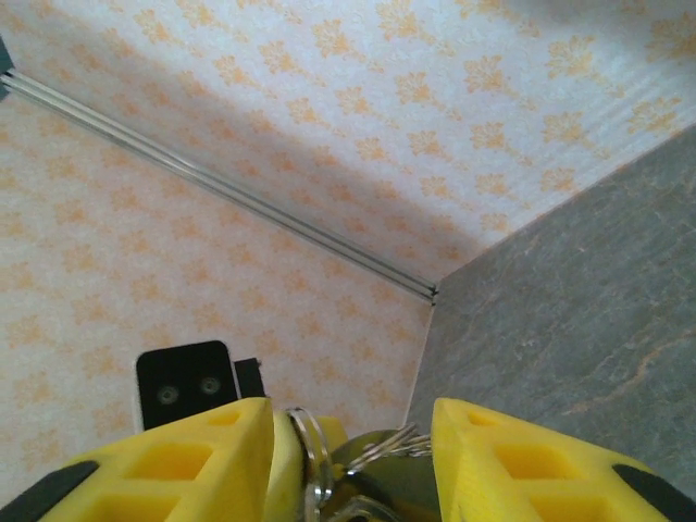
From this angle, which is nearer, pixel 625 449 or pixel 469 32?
pixel 625 449

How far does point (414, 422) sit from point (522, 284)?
30.3cm

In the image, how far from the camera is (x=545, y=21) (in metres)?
0.44

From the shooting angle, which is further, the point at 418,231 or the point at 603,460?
the point at 418,231

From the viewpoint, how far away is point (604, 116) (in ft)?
1.67

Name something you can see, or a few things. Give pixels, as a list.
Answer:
- key (383, 451)

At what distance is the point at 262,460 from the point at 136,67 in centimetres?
79.1

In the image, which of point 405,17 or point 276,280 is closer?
point 405,17

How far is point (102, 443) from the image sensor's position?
26.19 inches

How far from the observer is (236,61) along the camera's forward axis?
62.5 cm

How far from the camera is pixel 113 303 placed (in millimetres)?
744

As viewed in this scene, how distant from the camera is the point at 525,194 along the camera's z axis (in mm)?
653

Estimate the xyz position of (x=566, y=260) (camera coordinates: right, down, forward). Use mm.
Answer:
(287, 4, 567)

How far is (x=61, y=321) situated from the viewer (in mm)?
705

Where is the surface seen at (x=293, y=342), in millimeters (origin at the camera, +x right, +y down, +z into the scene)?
(-117, 167, 838)

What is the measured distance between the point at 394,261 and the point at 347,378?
0.28 metres

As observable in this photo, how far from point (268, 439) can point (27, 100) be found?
1006 mm

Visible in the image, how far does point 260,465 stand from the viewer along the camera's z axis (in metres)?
0.08
